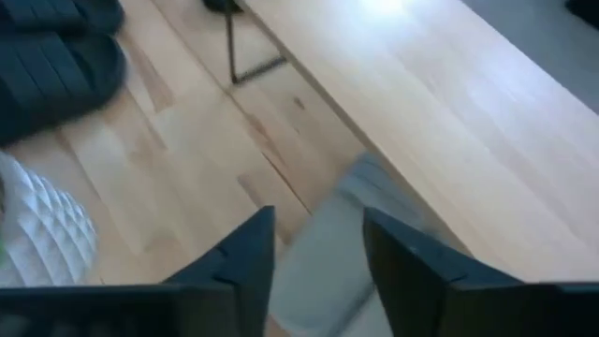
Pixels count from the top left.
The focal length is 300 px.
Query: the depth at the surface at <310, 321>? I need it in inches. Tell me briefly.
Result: 10.9 inches from the camera.
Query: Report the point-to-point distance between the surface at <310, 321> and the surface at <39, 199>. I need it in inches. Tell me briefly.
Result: Roughly 9.5 inches in a straight line.
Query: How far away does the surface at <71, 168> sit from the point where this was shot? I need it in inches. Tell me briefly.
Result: Estimated at 13.1 inches.
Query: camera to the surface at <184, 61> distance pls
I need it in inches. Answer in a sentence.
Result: I'd say 16.3 inches.
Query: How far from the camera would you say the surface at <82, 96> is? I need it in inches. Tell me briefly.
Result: Maybe 13.3 inches.
